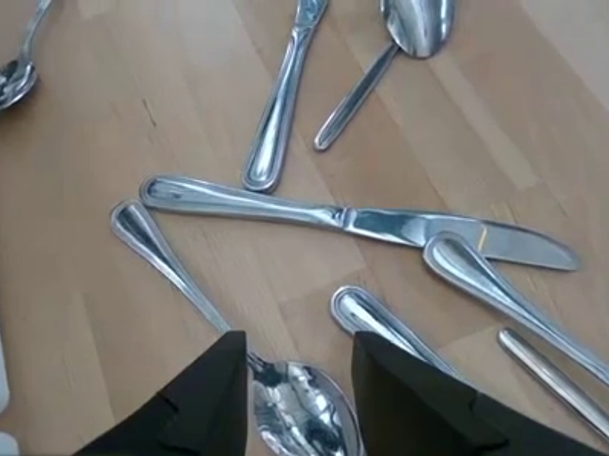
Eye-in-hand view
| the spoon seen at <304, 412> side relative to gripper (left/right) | right |
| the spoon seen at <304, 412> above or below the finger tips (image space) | below |
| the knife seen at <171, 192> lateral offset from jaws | left 5.4 centimeters |
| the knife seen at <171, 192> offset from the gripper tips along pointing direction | 17.5 centimeters |
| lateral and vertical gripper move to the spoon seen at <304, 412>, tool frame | right 1.1 centimeters, then down 6.9 centimeters |
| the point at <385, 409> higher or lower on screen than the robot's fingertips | lower |
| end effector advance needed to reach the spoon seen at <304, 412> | 7.7 centimeters |
